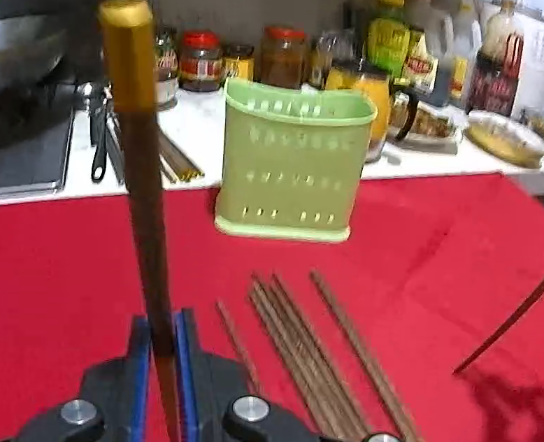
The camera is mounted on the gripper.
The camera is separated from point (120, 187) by 47.8 centimetres.
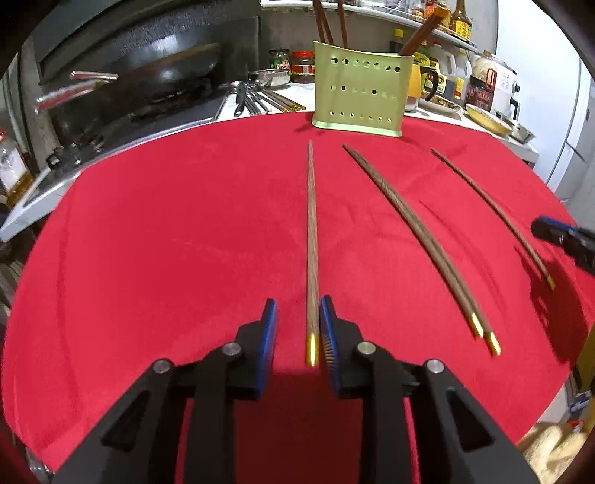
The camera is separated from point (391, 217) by 18.1 centimetres.
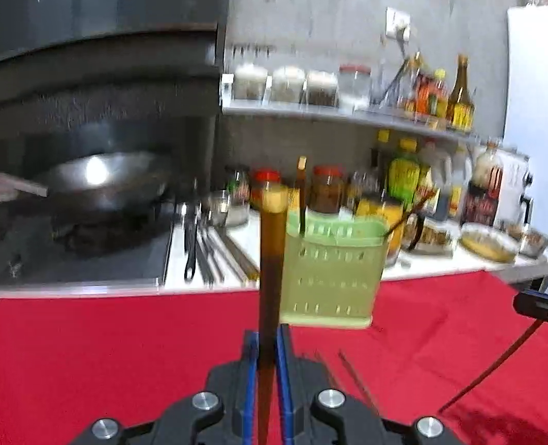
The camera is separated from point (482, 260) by 68.0 centimetres.
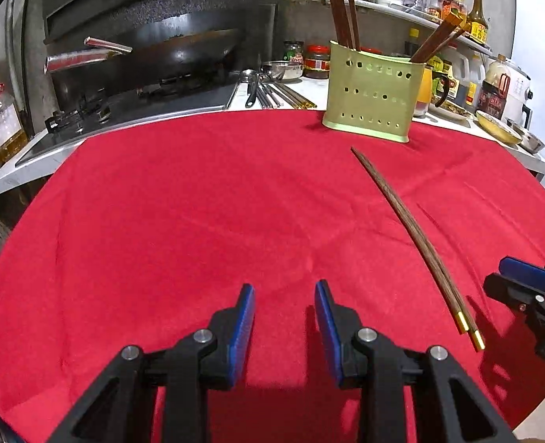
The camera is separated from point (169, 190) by 23.4 centimetres.
